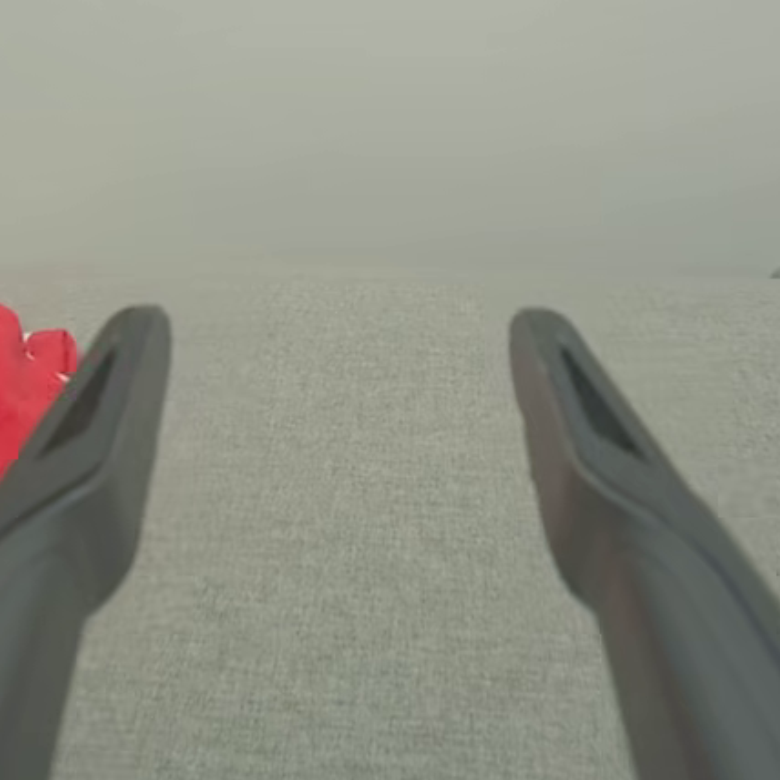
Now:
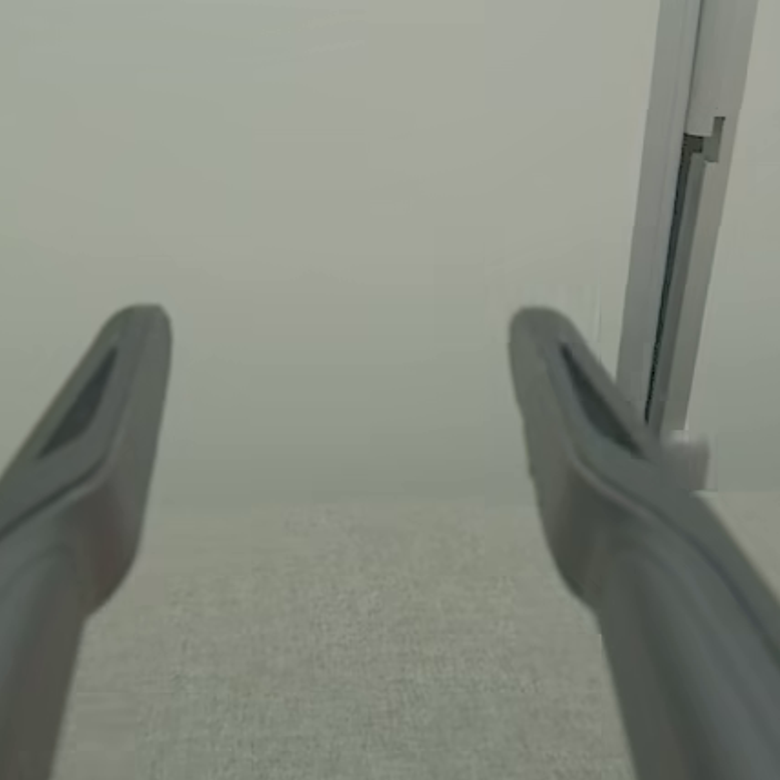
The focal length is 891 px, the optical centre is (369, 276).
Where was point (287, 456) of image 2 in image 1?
[479, 262]
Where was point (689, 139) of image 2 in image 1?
out of view
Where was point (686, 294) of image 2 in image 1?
out of view
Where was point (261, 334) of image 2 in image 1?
[465, 141]
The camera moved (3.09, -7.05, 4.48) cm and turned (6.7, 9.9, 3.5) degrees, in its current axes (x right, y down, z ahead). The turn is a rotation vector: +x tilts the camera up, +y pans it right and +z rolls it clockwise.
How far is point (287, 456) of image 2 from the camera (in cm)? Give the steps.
In image 1: (479, 262)
Lens distortion: small
Without the rotation = (479, 262) rotated by (-6.7, -9.9, -3.5) degrees = (327, 364)
Disparity in y = 364 - 456 = -92 px
Pixels from centre = 364 - 276 = 88 px
Depth = (focal length * move down - pixels from centre * move ahead) / disparity = (891 * (-7.05) - 88 * 4.48) / (-92) = (-6281.55 - 394.24) / (-92) = -6675.79 / (-92) = 72.6 cm
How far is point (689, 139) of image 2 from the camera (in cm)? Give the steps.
In image 1: out of view, so can't triangulate
Depth by eye ≈ 66.7 cm
